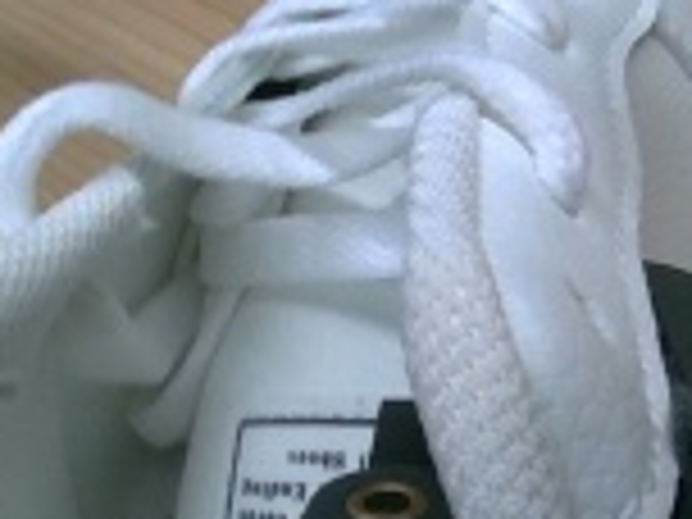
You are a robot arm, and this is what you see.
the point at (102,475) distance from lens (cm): 11
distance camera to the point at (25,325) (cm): 10
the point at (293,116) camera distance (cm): 12
